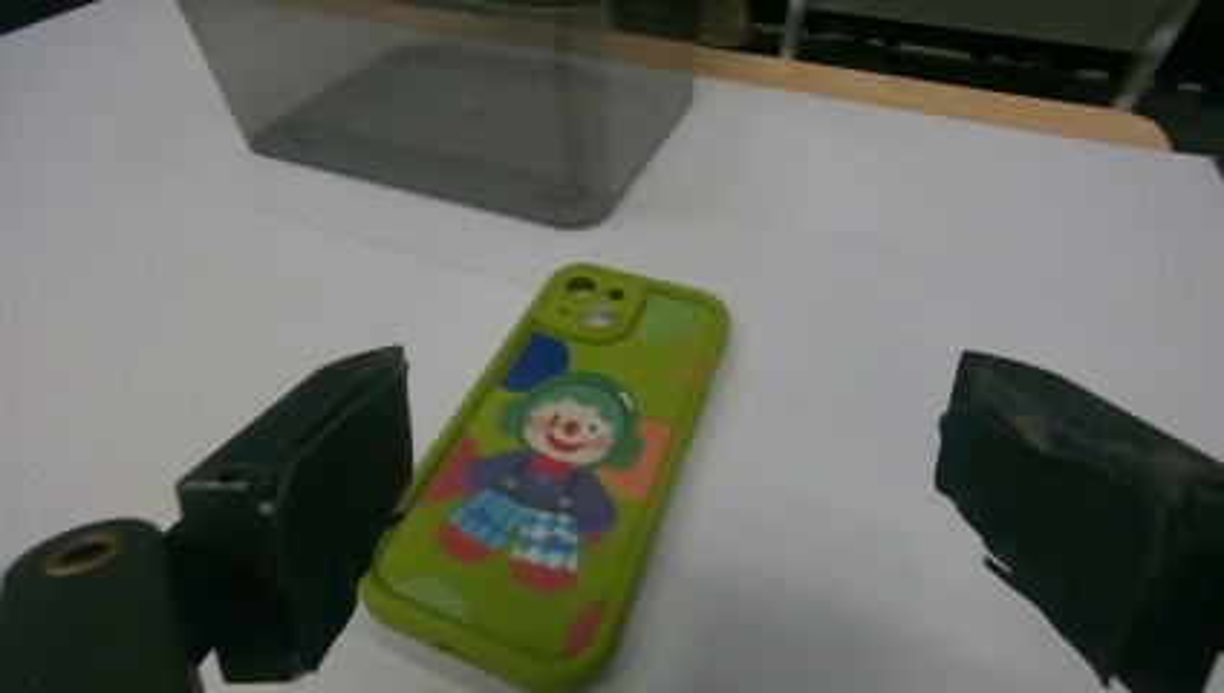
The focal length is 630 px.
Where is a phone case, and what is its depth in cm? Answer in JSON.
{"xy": [503, 576], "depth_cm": 17.2}
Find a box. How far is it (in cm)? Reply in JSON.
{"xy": [497, 108], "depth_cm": 26.4}
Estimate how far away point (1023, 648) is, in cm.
16.7
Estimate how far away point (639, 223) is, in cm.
30.0
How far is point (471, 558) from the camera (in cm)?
17.5
